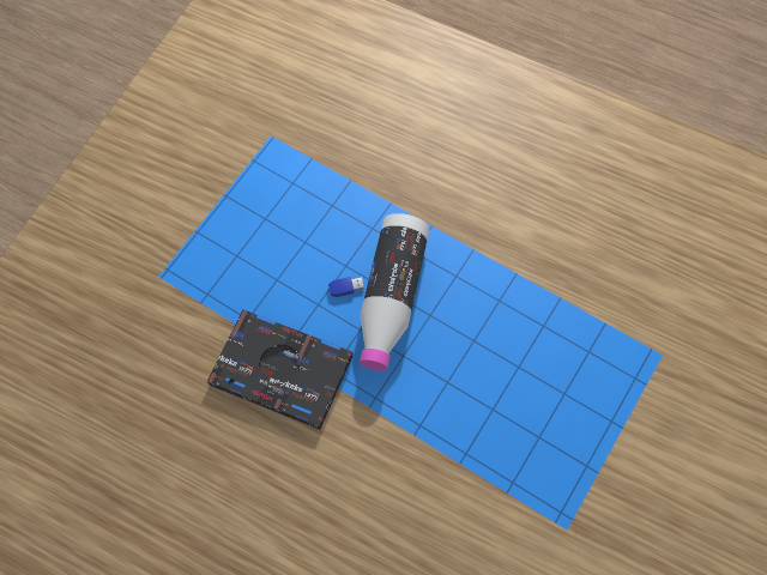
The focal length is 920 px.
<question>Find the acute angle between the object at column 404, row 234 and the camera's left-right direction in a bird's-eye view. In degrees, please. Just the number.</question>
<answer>78</answer>
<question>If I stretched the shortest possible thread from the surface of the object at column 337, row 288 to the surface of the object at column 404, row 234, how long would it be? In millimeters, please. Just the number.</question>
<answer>11</answer>
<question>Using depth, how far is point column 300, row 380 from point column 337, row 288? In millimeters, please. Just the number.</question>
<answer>113</answer>
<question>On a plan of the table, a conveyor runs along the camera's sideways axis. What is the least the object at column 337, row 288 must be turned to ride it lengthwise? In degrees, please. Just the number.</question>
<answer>13</answer>
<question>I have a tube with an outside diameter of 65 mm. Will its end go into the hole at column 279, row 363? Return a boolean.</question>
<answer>False</answer>
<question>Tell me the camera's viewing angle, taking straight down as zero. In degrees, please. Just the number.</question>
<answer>23</answer>
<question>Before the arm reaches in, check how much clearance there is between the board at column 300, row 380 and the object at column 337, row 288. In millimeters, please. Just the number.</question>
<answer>54</answer>
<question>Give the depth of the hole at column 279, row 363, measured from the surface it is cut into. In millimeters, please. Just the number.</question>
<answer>8</answer>
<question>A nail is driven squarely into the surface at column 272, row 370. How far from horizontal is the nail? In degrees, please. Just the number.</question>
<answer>90</answer>
